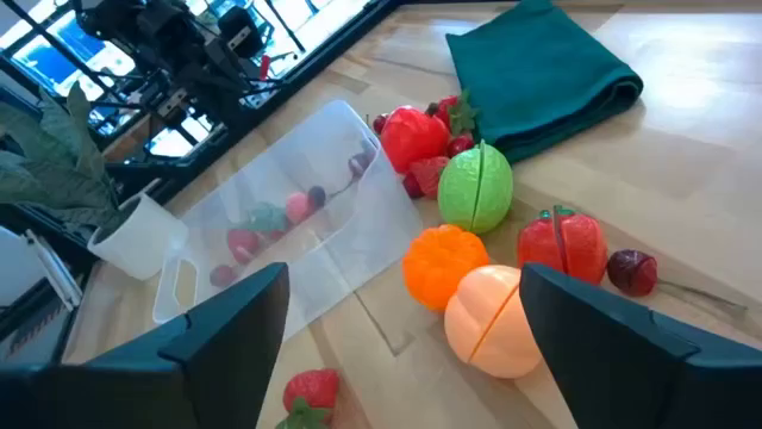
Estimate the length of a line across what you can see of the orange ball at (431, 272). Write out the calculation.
Physical span: about 5.1 cm
Endpoints: (410, 294), (470, 232)
Apparent span = sqrt((470 - 410)^2 + (294 - 232)^2) = 86 px
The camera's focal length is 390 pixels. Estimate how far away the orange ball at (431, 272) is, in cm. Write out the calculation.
Distance = focal length * physical span / apparent span = 390 * 5.1 / 86 = 23.1 cm
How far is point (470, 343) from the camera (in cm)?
17.8
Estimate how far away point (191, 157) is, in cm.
68.5
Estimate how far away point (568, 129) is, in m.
0.277
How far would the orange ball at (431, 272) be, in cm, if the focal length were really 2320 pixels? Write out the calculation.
Distance = focal length * physical span / apparent span = 2320 * 5.1 / 86 = 137.6 cm
